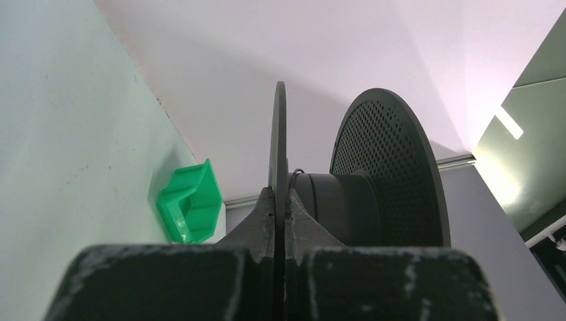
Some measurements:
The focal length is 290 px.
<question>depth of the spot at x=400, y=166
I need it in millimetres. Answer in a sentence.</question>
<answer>In camera coordinates, the spot at x=400, y=166 has a depth of 145 millimetres.</answer>
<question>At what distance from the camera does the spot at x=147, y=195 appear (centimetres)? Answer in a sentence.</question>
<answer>The spot at x=147, y=195 has a depth from the camera of 53.2 centimetres.</answer>
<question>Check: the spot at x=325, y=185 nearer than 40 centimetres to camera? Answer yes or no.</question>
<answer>yes</answer>
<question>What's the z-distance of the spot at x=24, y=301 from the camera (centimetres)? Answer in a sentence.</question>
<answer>Seen from the camera, the spot at x=24, y=301 lies at a depth of 27.5 centimetres.</answer>
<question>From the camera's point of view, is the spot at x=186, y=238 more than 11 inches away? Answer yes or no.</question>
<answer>yes</answer>
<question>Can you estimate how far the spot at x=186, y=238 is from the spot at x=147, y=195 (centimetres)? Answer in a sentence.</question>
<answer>Going straight from the spot at x=147, y=195 to the spot at x=186, y=238 covers 11.4 centimetres.</answer>
